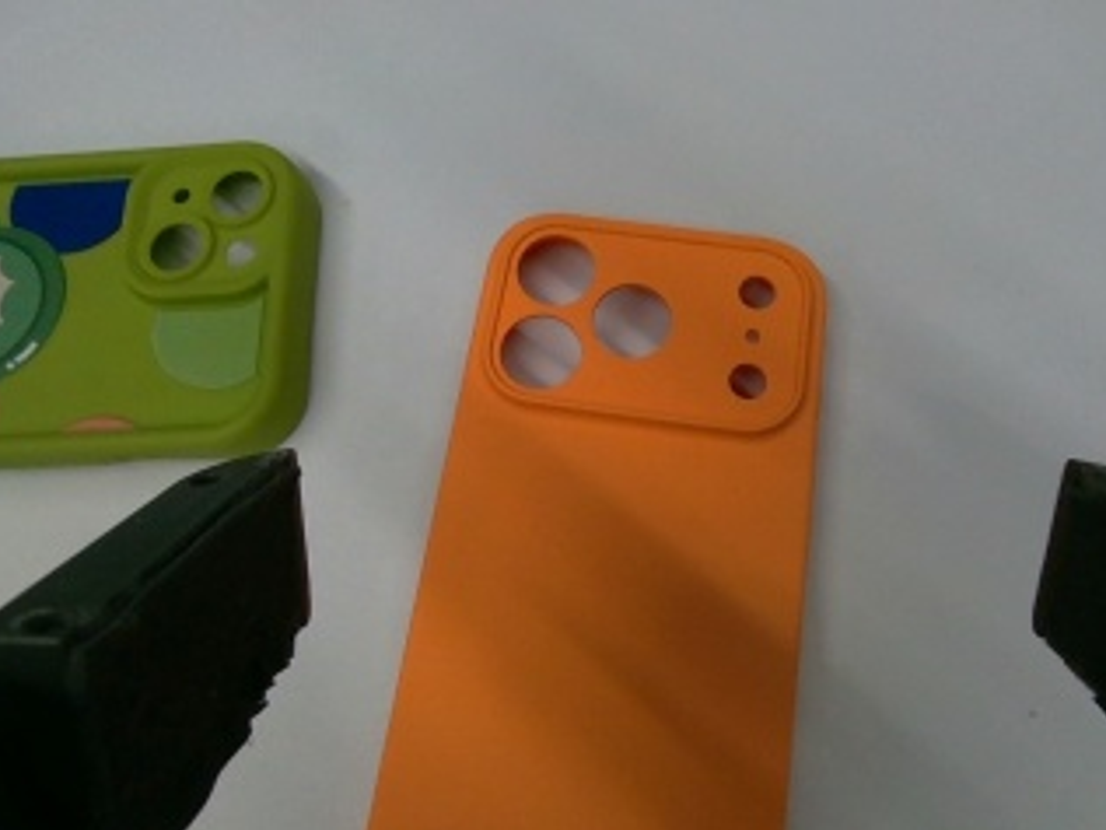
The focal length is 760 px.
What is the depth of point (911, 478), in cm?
16.1
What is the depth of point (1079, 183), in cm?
17.8
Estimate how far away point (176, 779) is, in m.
0.06
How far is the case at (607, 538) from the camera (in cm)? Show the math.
True size ≈ 7.5 cm
Edges: (431, 523), (808, 557)
Size in the image = sqrt((808 - 431)^2 + (557 - 523)^2) = 379 px
Distance = focal length * true size / size in the image = 760 * 7.5 / 379 = 15.0 cm
